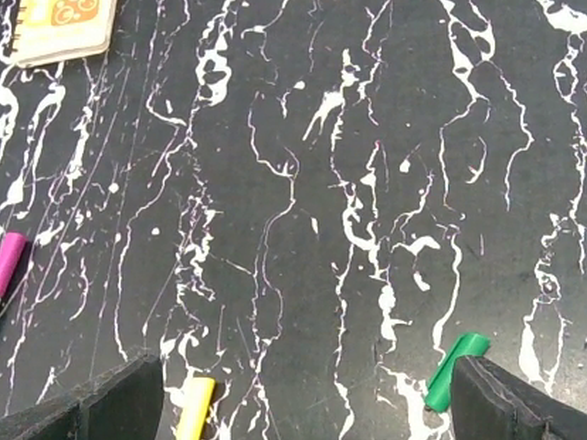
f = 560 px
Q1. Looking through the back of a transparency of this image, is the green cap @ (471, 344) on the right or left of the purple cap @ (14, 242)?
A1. Left

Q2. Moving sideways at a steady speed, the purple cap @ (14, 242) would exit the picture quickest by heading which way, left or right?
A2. Left

